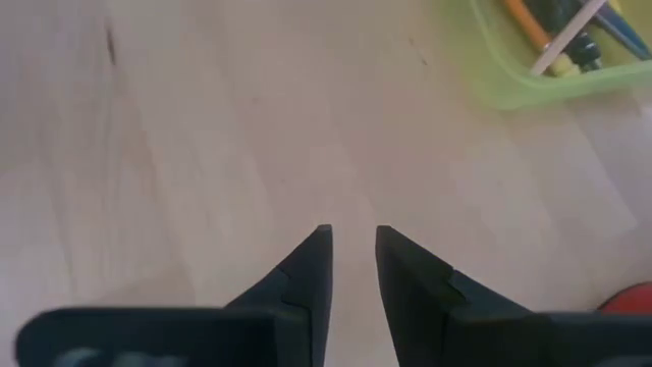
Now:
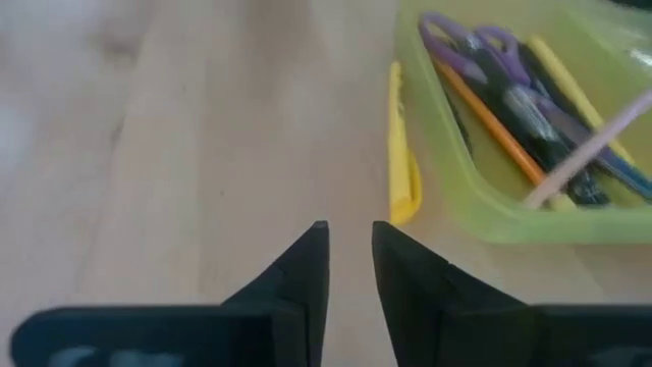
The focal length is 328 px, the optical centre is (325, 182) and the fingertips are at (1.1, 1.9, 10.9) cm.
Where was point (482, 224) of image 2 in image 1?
[497, 93]
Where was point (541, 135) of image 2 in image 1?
out of view
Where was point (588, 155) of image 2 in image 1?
[588, 16]
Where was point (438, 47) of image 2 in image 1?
out of view
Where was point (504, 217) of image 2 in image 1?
[519, 86]
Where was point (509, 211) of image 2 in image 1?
[524, 80]
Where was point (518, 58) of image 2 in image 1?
out of view
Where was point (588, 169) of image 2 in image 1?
[586, 27]
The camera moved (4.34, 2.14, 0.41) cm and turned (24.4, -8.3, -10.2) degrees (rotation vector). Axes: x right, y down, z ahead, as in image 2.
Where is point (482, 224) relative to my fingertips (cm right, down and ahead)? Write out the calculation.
Match in image 1: (497, 93)
Lens distortion: small
Without the rotation = (497, 93) rotated by (-24.4, 8.3, 10.2) degrees = (564, 273)
Disparity in x = 564 - 482 = 82 px
Pixels from centre = 564 - 325 = 239 px
Depth = (focal length × move right - pixels from centre × move ahead) / disparity = (328 × 4.34 - 239 × 0.41) / 82 = (1423.52 - 97.99) / 82 = 1325.53 / 82 = 16.2 cm
Right of the camera = (x - centre x) × depth / focal length = (482 - 325) × 16.2 / 328 = 7.8 cm
Down from the camera = (y - centre y) × depth / focal length = (224 - 182) × 16.2 / 328 = 2.1 cm
From the fingertips = (right, down, depth) - fingertips = (7.8, 2.1, 16.2) - (1.1, 1.9, 10.9) = (6.7, 0.2, 5.3) cm
Is that point where the fingertips would close? no
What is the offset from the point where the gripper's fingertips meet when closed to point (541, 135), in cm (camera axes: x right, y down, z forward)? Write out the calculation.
Match in image 1: out of view, so can't triangulate
Estimated depth ≈ 19.8 cm
Right of the camera ≈ 13.2 cm
Down from the camera ≈ -2.9 cm
From the fingertips = (right, down, depth) - fingertips = (13.2, -2.9, 19.8) - (1.1, 1.9, 10.9) = (12.1, -4.8, 8.9) cm
Is that point where the fingertips would close? no
